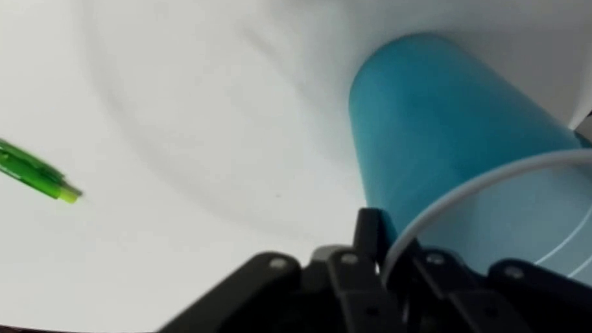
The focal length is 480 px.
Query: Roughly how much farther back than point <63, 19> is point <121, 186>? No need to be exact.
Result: 60 mm
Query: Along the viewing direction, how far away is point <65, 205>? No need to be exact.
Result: 273 mm
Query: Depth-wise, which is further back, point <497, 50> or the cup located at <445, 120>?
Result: point <497, 50>
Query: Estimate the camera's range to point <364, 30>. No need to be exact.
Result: 211 mm
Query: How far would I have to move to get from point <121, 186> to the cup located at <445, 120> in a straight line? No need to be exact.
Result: 184 mm
